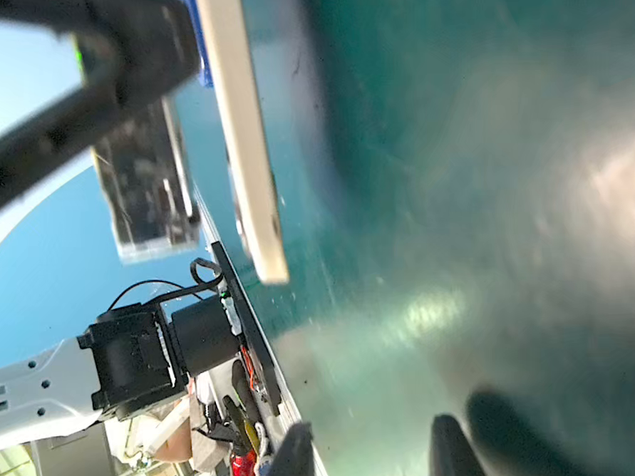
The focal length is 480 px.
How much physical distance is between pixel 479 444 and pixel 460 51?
0.070 metres

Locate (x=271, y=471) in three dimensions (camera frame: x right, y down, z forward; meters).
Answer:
(-0.007, 0.034, 0.084)

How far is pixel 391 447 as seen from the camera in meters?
0.154

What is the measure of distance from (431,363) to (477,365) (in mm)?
19

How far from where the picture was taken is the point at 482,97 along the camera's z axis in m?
0.057

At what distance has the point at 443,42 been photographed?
6.1 centimetres

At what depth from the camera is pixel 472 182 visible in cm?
6.6

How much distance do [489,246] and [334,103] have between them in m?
0.051

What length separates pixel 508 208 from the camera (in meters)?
0.061

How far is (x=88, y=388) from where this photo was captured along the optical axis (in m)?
0.419

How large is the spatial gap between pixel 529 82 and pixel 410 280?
54 millimetres

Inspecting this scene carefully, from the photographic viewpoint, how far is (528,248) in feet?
0.195

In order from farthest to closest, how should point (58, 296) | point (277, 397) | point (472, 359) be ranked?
point (58, 296) > point (277, 397) > point (472, 359)

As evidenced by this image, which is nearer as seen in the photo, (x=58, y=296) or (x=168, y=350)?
(x=168, y=350)

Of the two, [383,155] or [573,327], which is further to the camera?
[383,155]

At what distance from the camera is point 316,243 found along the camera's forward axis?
0.159 m

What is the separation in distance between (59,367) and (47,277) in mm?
406

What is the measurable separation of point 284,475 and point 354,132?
60 millimetres

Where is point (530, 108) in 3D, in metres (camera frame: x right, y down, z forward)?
(0.024, -0.014, 0.050)

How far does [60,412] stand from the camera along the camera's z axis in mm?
404

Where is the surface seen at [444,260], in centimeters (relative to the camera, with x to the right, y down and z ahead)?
(2.2, 0.3, 8.2)

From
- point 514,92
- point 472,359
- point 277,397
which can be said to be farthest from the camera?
point 277,397

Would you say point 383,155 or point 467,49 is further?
point 383,155
